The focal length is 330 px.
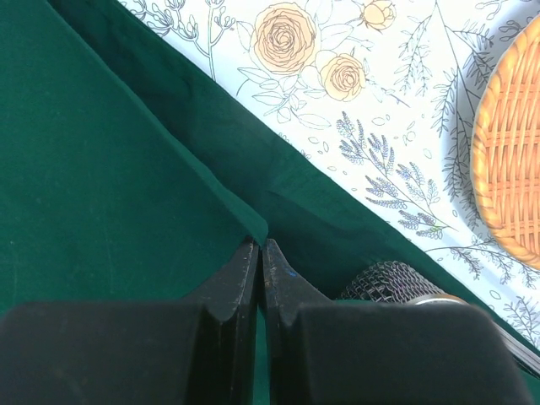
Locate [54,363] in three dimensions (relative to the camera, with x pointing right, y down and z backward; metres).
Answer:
(-0.019, 0.014, -0.030)

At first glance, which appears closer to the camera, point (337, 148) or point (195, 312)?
point (195, 312)

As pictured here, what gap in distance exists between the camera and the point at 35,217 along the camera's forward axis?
196 mm

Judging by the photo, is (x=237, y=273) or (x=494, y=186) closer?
(x=237, y=273)

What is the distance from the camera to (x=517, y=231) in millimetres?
208

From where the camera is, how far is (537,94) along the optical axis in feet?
0.630

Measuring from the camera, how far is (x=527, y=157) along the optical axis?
203mm

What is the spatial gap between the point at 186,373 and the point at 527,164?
0.248 m

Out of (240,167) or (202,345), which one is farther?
(240,167)

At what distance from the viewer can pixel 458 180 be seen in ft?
0.709

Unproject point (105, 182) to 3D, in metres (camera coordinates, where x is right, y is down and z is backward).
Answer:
(-0.093, -0.014, -0.194)

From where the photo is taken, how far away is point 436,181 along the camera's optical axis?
0.215 meters

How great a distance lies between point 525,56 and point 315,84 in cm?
11.6

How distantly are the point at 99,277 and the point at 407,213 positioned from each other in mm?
202

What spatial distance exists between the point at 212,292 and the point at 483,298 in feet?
0.780

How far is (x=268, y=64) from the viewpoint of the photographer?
19.0 centimetres

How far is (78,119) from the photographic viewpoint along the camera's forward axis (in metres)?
0.185

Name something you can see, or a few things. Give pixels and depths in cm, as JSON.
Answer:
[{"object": "dark green cloth wrap", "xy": [84, 169], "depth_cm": 19.1}, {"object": "round orange woven basket", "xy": [510, 169], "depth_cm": 20.1}]
